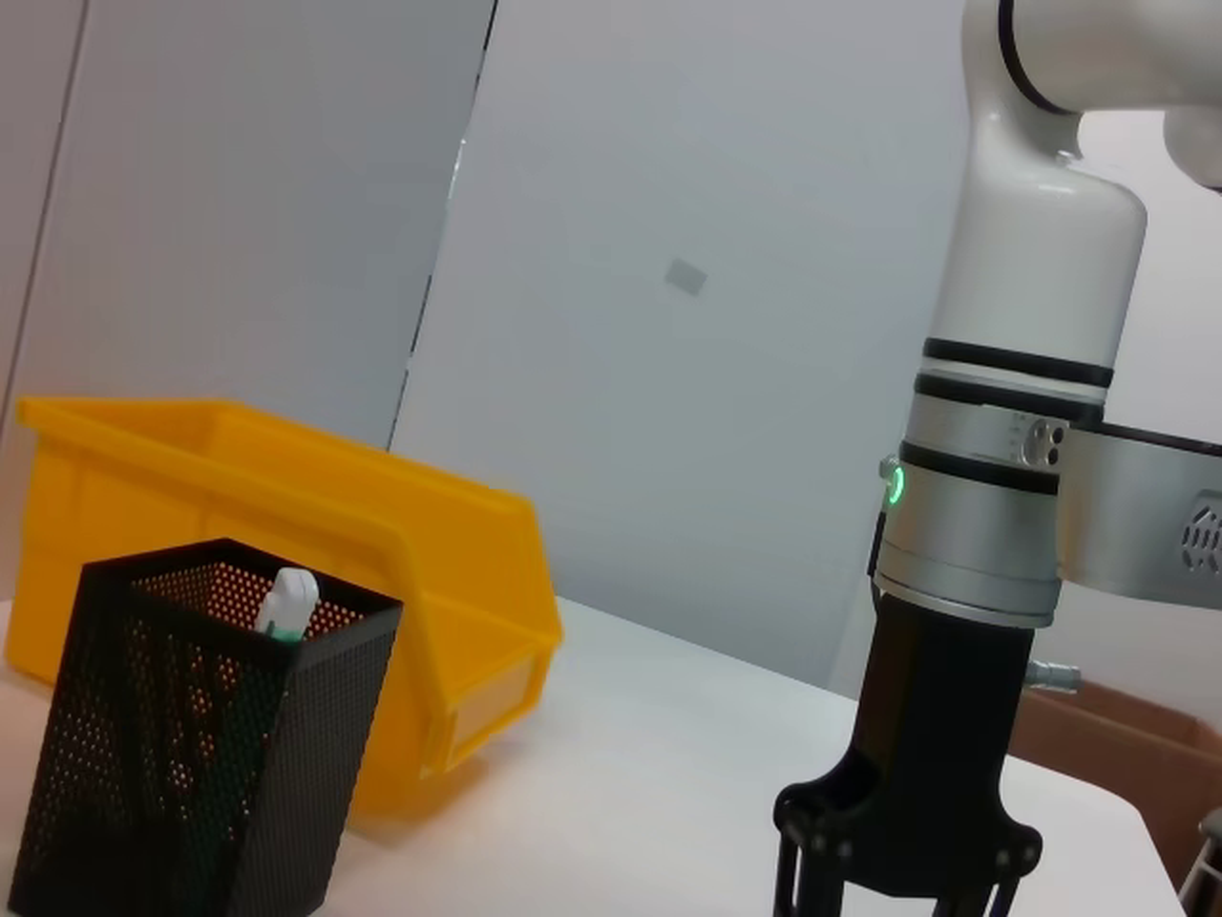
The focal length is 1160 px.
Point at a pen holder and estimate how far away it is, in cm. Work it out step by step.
Pixel: (191, 747)
Endpoints: (50, 710), (357, 782)
Size in the image = √((357 − 50)² + (782 − 710)²) = 315 px
Real size ≈ 9.8 cm
Distance = focal length × real size / size in the image = 1160 × 9.8 / 315 = 36.1 cm
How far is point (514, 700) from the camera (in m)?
0.538
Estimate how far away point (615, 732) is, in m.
0.633
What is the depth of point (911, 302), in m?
0.920
